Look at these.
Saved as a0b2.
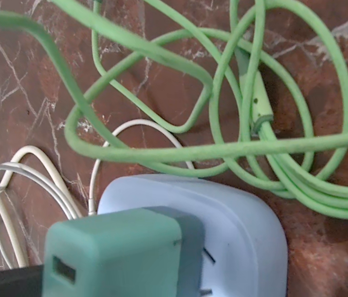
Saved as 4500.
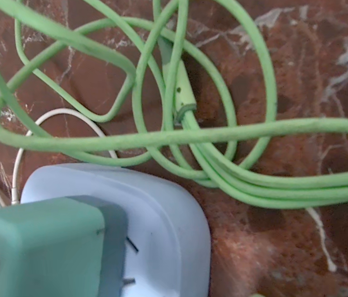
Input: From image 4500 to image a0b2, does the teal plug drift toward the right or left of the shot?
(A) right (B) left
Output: A
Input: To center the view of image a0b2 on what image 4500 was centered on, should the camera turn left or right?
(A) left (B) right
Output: B
